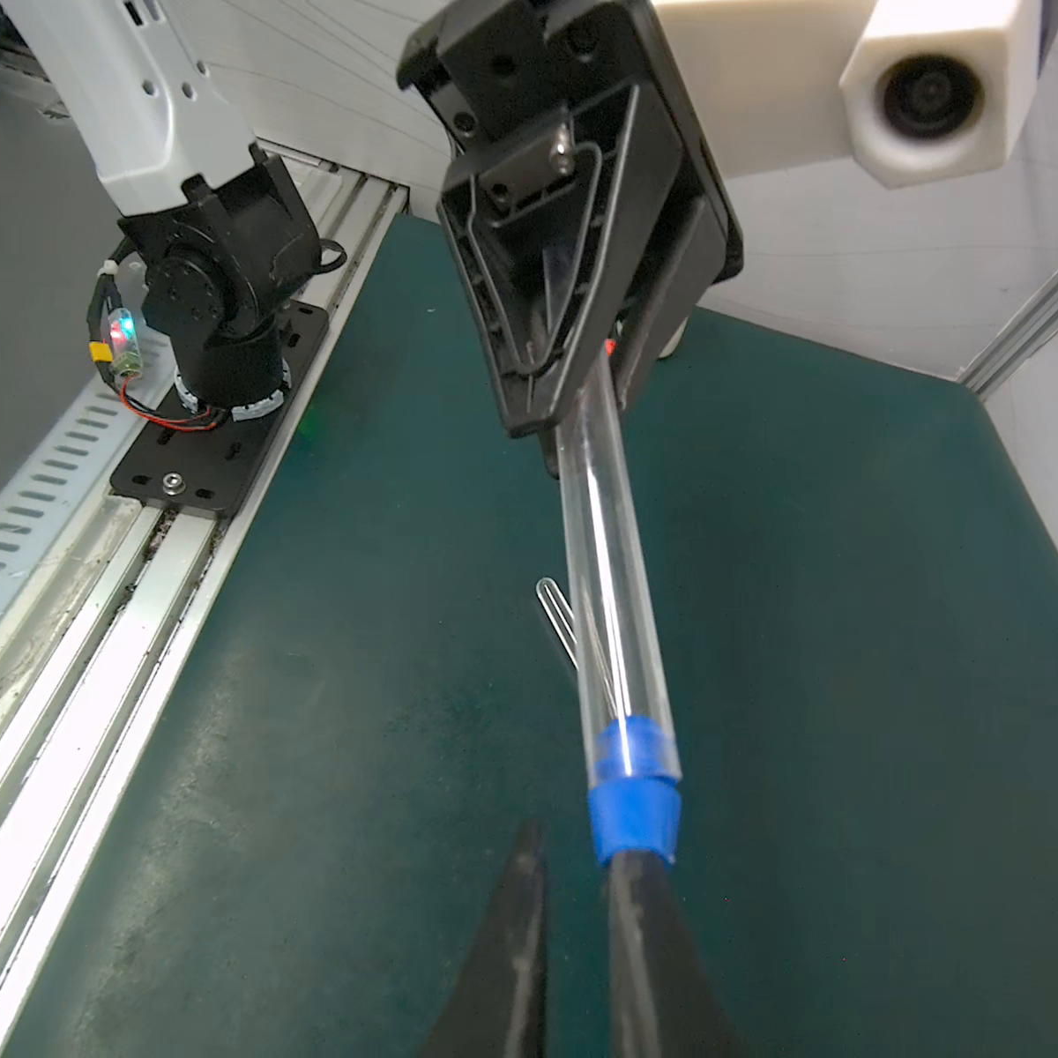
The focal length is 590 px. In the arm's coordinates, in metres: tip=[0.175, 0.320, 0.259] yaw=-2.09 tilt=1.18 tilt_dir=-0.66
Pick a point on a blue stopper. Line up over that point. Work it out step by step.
Blue stopper: pixel (631, 807)
Spot straight below the gripper: (404, 979)
Gap right in the picture ≈ 0.006 m
Gap up in the picture ≈ 0.004 m
Picture right, in the arm's axes = (cos(yaw), sin(yaw)) = (cos(-2.09), sin(-2.09)) = (-0.496, -0.868)
Picture up, in the arm's axes = (-sin(yaw), cos(yaw)) = (0.868, -0.496)
Move = gap right × picture right + gap up × picture up = 0.006 × (-0.496, -0.868) + 0.004 × (0.868, -0.496) = (0.000, -0.007) m
Target = tip + move = (0.175, 0.320) + (0.000, -0.007) = (0.175, 0.313) m
Length of the move = √(0.000² + (-0.007)²) = 0.007 m
Lined up to begin with (within 0.02 m)? 0.007 < 0.02, so yes
